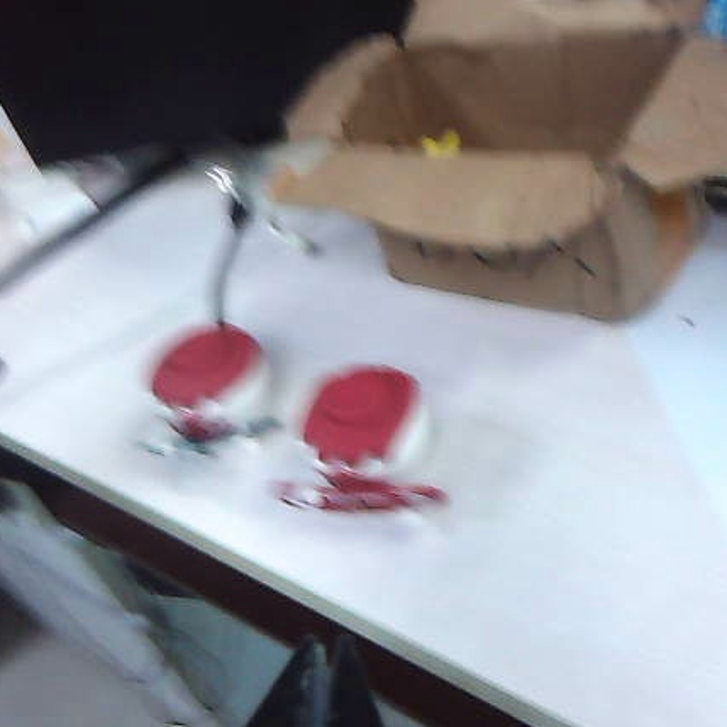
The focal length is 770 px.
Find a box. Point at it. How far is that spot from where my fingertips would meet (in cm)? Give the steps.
Where the fingertips would meet: pixel (332, 648), depth ~ 9.6 cm
Box: pixel (592, 112), depth ~ 49.3 cm
Forward = object depth - fingertip depth = 49.3 - 9.6 = 39.7 cm
Right of the fingertips ~ 12.9 cm
Down from the fingertips ~ -18.7 cm
Distance = sqrt(forward**2 + right**2 + down**2) = sqrt(39.7**2 + 12.9**2 + (-18.7)**2) = 45.7 cm
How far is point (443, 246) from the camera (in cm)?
51.9
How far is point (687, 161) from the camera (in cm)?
38.0
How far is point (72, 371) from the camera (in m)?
0.56
